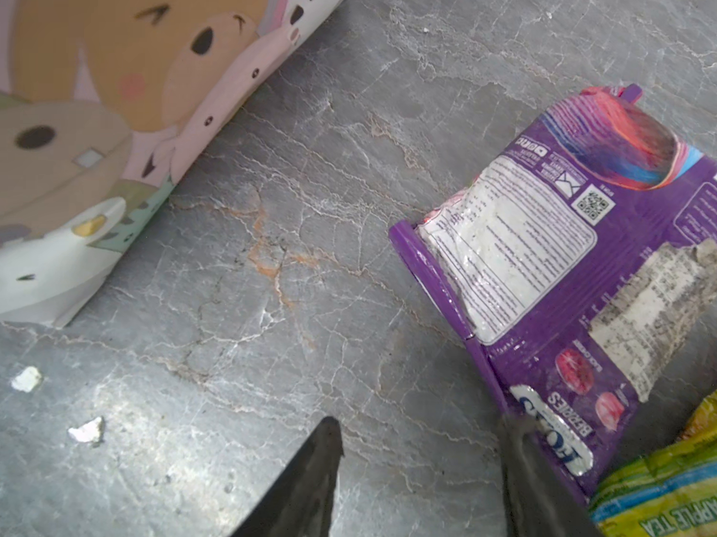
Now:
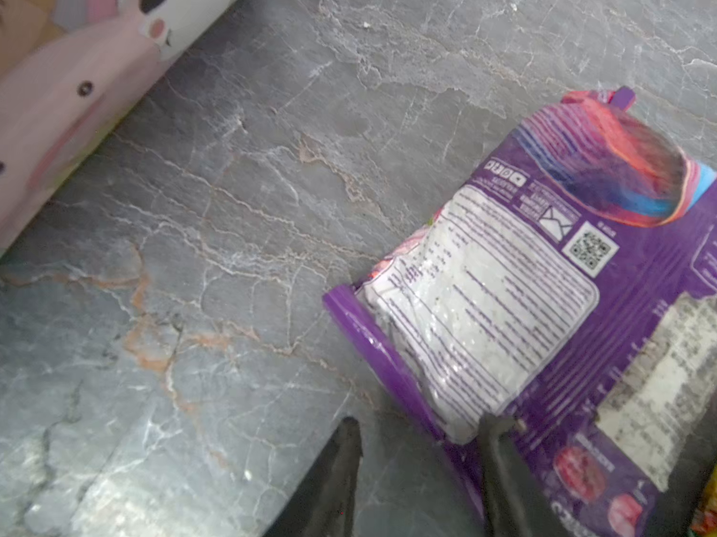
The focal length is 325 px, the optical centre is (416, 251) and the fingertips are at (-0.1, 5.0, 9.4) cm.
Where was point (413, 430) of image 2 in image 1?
[447, 342]
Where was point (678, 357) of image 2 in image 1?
[657, 290]
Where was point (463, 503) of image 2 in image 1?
[483, 398]
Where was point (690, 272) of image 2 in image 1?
[673, 227]
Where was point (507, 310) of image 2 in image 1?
[526, 245]
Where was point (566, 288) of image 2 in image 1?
[572, 232]
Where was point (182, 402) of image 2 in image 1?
[285, 300]
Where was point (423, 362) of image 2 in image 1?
[460, 283]
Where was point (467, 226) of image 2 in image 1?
[499, 185]
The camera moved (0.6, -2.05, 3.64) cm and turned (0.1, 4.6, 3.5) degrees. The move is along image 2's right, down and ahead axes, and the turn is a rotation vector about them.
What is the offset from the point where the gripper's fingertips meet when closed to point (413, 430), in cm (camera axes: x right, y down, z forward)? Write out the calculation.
Match in image 1: (447, 342)
Lens distortion: small
Without the rotation = (447, 342) rotated by (-0.1, -4.6, -3.5) degrees = (426, 341)
Parallax in y = 341 − 430 = -89 px
Pixels from centre = 341 − 251 = 90 px
Depth = (focal length × move down − pixels from centre × move ahead) ÷ parallax = (325 × (-2.05) − 90 × 3.64) ÷ (-89) = (-666.25 − 327.6) ÷ (-89) = -993.85 ÷ (-89) = 11.2 cm
Right of the camera ≈ -0.1 cm
Down from the camera ≈ 5.8 cm
Offset = (right, down, depth) − fingertips = (-0.1, 5.8, 11.2) − (-0.1, 5.0, 9.4) = (0.0, 0.8, 1.8) cm
Would closing now pinch that exact spot? maybe
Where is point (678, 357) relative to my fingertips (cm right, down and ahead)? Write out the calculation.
Match in image 1: (657, 290)
Lens distortion: small
Without the rotation = (657, 290) rotated by (-0.1, -4.6, -3.5) degrees = (621, 275)
Parallax in y = 275 − 357 = -82 px
Pixels from centre = 275 − 251 = 24 px
Depth = (focal length × move down − pixels from centre × move ahead) ÷ parallax = (325 × (-2.05) − 24 × 3.64) ÷ (-82) = (-666.25 − 87.36) ÷ (-82) = -753.61 ÷ (-82) = 9.2 cm
Right of the camera ≈ 7.4 cm
Down from the camera ≈ 2.8 cm
Offset = (right, down, depth) − fingertips = (7.4, 2.8, 9.2) − (-0.1, 5.0, 9.4) = (7.5, -2.2, -0.2) cm
Would closing now pinch that exact spot? no
